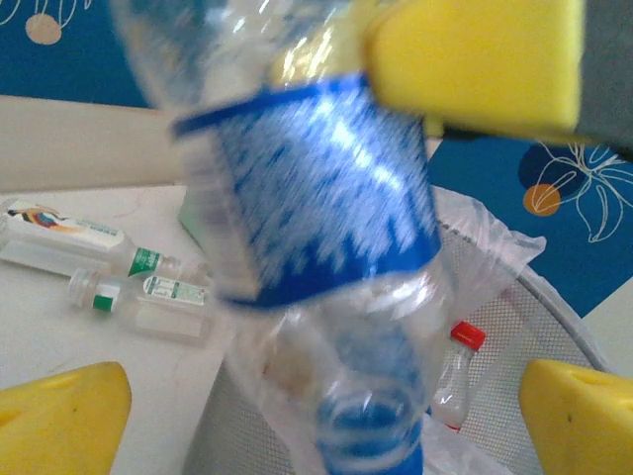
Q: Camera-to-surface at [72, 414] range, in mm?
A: Approximately 74 millimetres.
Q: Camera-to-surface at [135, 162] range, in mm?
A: Approximately 658 millimetres.
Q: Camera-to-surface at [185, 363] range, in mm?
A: Approximately 445 millimetres.
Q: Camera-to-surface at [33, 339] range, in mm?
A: Approximately 392 millimetres.
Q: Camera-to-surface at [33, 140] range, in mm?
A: Approximately 528 millimetres.
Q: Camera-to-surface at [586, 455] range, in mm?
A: Approximately 72 millimetres.
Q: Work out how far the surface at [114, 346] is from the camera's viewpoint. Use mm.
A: Approximately 424 millimetres.
